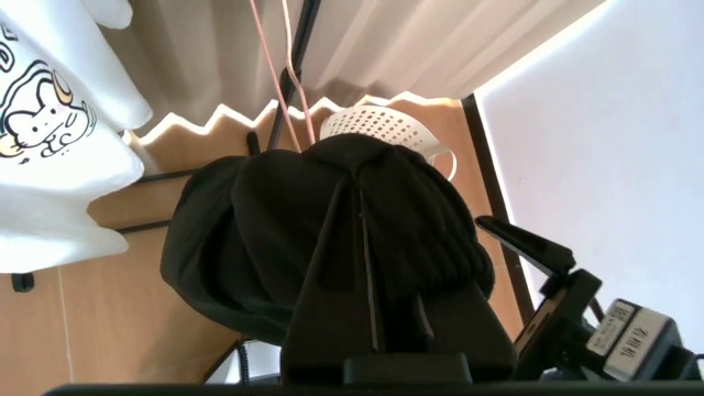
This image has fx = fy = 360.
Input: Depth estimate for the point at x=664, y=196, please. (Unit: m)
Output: 1.02
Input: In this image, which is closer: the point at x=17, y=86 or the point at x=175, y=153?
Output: point at x=17, y=86
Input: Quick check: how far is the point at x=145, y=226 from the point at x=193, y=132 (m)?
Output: 0.38
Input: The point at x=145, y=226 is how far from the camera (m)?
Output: 1.23
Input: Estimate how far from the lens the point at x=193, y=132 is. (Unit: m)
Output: 1.35
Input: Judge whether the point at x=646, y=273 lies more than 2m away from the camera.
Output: no
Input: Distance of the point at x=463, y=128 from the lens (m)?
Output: 1.76
